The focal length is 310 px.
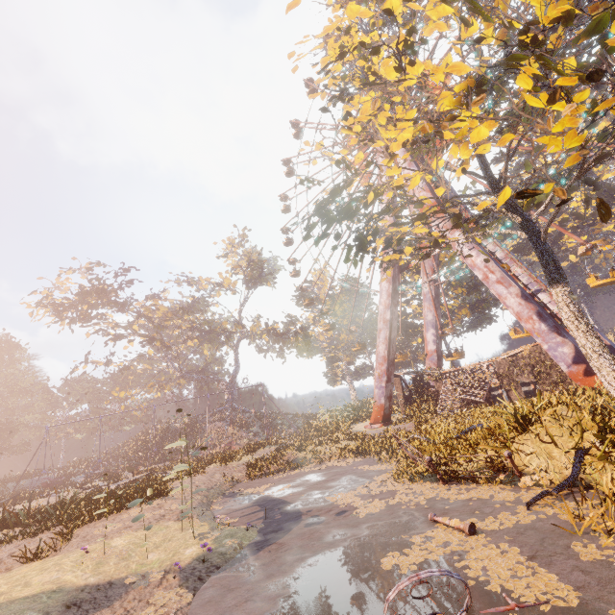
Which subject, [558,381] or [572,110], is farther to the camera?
[558,381]

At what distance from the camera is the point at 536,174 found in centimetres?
4734

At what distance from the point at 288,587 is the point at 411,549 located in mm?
2301

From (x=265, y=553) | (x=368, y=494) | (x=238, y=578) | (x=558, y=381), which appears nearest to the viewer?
(x=238, y=578)

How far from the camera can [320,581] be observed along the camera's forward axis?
5.18 metres

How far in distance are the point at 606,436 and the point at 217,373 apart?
52.8 meters

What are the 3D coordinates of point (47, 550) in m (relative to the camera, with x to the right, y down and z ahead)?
(-6.66, 6.21, 7.88)

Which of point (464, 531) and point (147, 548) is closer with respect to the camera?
point (464, 531)

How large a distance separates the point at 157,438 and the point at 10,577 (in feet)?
116

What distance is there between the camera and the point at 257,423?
4262cm

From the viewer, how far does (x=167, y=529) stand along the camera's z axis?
8609 millimetres

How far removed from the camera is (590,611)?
3.50 metres

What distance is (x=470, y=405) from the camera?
22.7 meters

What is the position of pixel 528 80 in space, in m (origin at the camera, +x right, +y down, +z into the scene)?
(4.68, -4.83, 6.53)

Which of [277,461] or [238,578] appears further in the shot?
[277,461]

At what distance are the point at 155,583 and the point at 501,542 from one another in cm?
648

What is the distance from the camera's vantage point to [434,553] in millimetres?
5312

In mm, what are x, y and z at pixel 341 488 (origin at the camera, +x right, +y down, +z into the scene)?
(1186, 6296, 10688)

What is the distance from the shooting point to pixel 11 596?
573 cm

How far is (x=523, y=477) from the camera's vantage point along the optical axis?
7.71 metres

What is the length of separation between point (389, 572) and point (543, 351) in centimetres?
1965

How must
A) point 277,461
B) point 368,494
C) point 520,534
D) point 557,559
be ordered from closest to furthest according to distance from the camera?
point 557,559
point 520,534
point 368,494
point 277,461

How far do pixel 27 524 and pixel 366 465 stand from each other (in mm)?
13703
